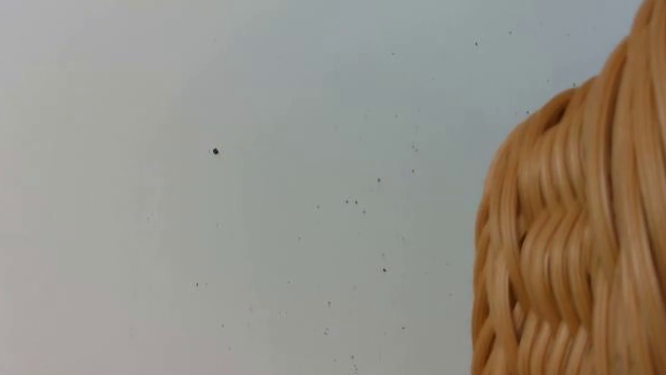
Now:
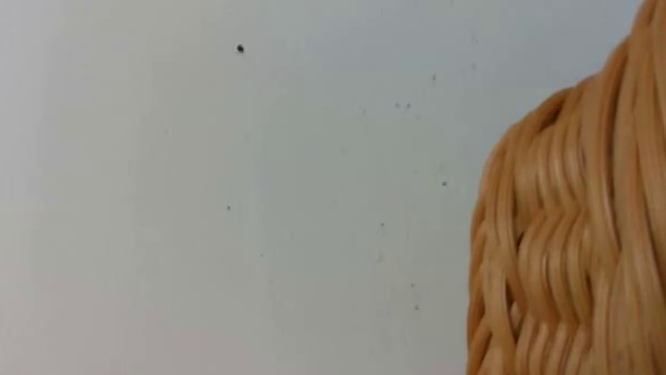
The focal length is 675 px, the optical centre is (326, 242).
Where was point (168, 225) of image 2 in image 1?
[141, 291]
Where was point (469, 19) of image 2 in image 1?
[413, 121]
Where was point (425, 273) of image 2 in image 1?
[370, 340]
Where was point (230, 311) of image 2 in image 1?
[192, 369]
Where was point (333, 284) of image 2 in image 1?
[285, 348]
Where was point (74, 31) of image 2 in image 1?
[69, 125]
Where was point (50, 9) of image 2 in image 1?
[49, 106]
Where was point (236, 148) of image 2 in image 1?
[205, 226]
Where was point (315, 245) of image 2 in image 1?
[271, 312]
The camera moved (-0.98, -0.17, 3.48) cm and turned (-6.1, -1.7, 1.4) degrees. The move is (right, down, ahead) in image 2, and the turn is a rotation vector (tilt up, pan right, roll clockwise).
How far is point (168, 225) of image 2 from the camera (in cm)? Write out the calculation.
In image 1: (141, 291)
Lens distortion: small
With the camera's turn undone = (141, 291) rotated by (6.1, 1.7, -1.4) degrees = (163, 223)
Disparity in x = 163 - 168 = -5 px, too small to triangulate
Depth ~ 22.0 cm
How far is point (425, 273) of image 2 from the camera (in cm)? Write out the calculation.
In image 1: (370, 340)
Lens distortion: small
With the camera's turn undone = (370, 340) rotated by (6.1, 1.7, -1.4) degrees = (391, 266)
Disparity in x = 391 - 425 = -34 px
Pixels from centre = 391 - 326 = 65 px
Depth = (focal length * move right - pixels from centre * move ahead) / disparity = (675 * (-0.98) - 65 * 3.48) / (-34) = (-661.5 - 226.2) / (-34) = -887.7 / (-34) = 26.1 cm
